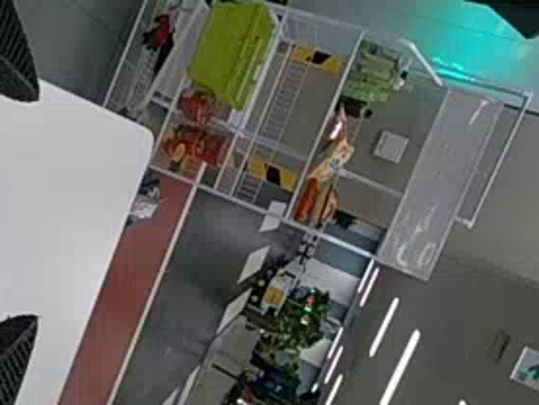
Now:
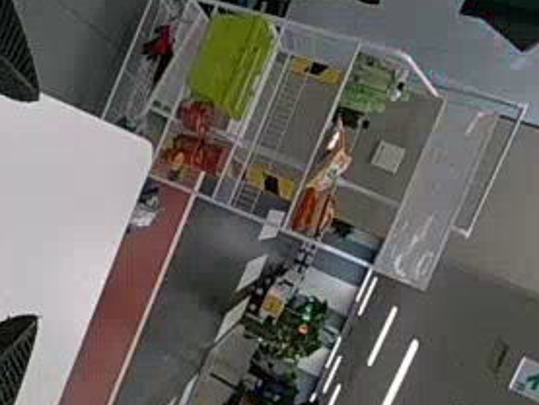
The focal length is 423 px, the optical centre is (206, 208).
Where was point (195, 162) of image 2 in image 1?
[196, 153]
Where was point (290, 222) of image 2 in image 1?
[292, 213]
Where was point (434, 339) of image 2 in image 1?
[436, 331]
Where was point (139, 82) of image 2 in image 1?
[139, 73]
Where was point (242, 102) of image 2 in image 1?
[243, 92]
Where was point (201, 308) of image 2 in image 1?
[202, 300]
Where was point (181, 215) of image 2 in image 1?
[183, 206]
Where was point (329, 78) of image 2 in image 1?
[332, 68]
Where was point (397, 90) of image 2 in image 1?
[401, 79]
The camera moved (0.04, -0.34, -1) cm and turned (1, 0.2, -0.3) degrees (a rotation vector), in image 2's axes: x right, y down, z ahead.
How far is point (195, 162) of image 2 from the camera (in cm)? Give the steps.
In image 1: (196, 153)
Lens distortion: small
Without the rotation = (196, 153) rotated by (-1, -0.2, 0.3) degrees = (195, 160)
Disparity in y = 160 - 162 = -2 px, too small to triangulate
Estimated depth: about 164.4 cm
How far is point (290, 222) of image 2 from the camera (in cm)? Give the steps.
In image 1: (292, 213)
Lens distortion: small
Without the rotation = (292, 213) rotated by (-1, -0.2, 0.3) degrees = (290, 221)
Disparity in y = 221 - 222 = -1 px, too small to triangulate
Estimated depth: about 147.4 cm
